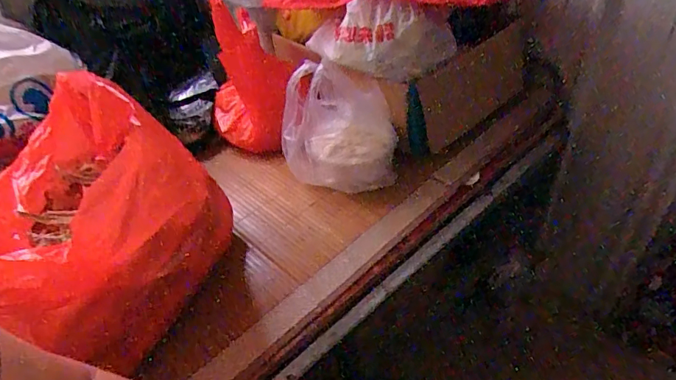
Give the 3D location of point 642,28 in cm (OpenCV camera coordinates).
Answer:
(47.3, -25.1, 72.0)

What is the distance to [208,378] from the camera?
0.582 metres

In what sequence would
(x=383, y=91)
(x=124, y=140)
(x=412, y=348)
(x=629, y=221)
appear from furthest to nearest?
(x=629, y=221) > (x=383, y=91) > (x=412, y=348) > (x=124, y=140)

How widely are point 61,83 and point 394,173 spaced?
49.9cm

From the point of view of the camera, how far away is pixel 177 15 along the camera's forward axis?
2.667 ft

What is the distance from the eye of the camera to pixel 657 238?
866mm

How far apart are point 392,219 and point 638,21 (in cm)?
48.8

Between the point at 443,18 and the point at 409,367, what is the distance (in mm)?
499

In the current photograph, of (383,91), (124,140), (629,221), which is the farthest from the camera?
(629,221)

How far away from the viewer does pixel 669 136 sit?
0.790 m

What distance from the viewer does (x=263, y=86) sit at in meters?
1.004

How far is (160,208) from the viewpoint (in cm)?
67.2

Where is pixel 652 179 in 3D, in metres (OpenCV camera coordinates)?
(0.564, -0.019, 0.831)

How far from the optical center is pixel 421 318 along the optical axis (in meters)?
0.679

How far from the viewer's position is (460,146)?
2.585 ft

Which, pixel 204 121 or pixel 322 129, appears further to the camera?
pixel 204 121

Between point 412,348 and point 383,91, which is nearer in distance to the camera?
point 412,348

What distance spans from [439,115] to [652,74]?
1.159ft

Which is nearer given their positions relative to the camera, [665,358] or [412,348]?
[412,348]

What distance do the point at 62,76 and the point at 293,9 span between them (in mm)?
419

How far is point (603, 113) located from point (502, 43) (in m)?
0.246

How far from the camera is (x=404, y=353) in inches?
26.04

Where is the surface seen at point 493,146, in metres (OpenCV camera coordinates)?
(0.270, -0.076, 0.803)
